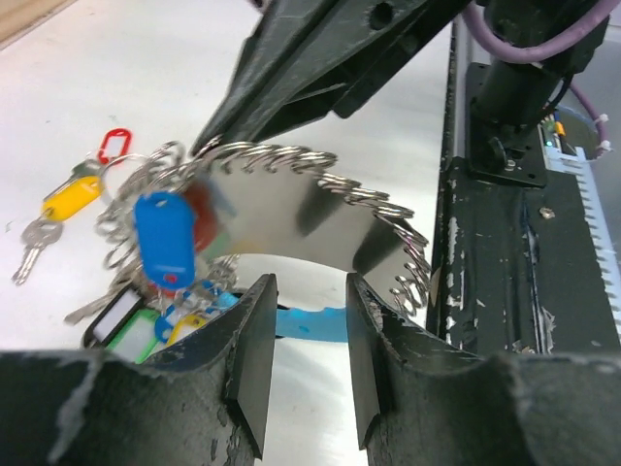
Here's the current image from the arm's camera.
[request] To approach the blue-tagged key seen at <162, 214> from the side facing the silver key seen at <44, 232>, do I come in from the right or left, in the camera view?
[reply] left
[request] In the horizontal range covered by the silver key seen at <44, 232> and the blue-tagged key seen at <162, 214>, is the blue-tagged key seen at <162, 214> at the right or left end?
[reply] right
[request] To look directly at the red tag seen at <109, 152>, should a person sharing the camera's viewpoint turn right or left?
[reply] left
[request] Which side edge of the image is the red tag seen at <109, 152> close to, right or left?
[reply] left
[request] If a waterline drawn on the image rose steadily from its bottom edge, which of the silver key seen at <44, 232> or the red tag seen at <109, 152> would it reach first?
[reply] the silver key
